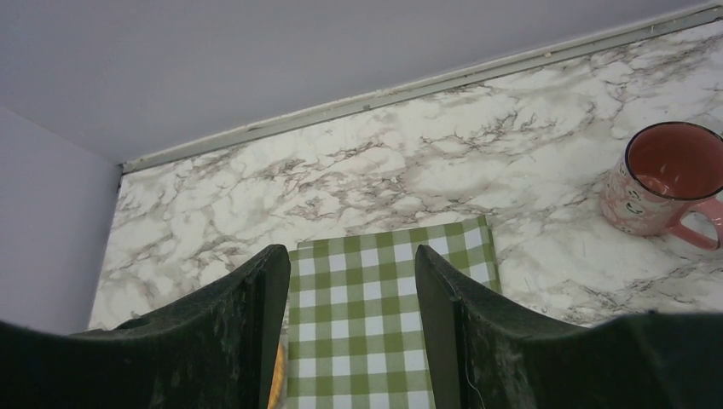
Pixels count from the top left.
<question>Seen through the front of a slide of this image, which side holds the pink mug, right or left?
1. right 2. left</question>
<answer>1</answer>
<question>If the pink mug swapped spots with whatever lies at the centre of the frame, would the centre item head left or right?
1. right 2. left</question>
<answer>1</answer>
